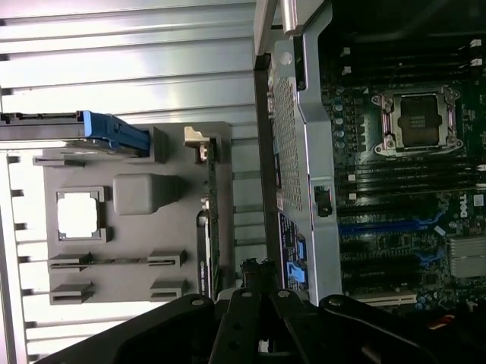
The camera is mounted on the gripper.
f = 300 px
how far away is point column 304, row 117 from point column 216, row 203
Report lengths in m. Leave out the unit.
0.149
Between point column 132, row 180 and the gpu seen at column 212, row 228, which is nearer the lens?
point column 132, row 180
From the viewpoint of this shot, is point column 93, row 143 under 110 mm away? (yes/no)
no
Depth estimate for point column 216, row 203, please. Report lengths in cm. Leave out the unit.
30.7
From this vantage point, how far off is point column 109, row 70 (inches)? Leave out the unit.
13.7
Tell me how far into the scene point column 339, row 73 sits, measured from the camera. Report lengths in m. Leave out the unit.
0.326
